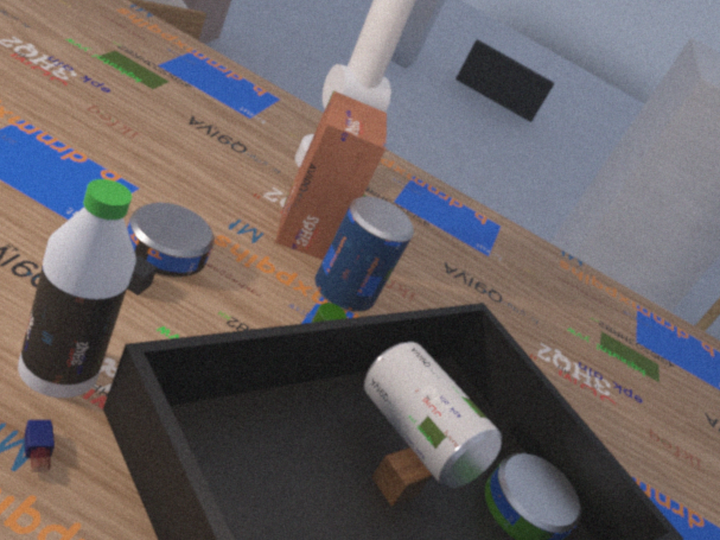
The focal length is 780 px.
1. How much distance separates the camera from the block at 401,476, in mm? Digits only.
654
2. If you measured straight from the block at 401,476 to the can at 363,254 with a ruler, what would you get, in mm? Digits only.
247
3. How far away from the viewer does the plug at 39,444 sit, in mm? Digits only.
564
